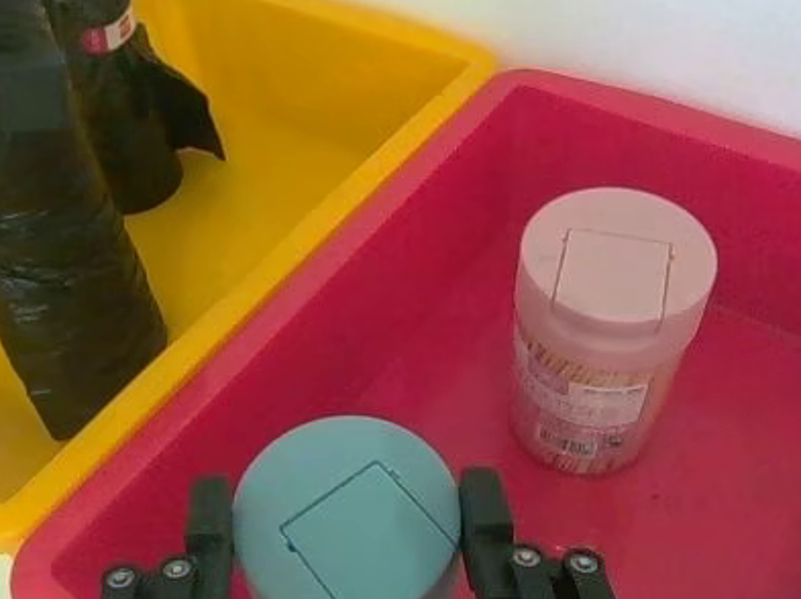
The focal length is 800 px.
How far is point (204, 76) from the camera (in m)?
0.400
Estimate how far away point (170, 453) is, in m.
0.205
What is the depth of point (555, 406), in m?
0.231
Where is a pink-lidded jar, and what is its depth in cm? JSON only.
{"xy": [618, 263], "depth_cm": 20.7}
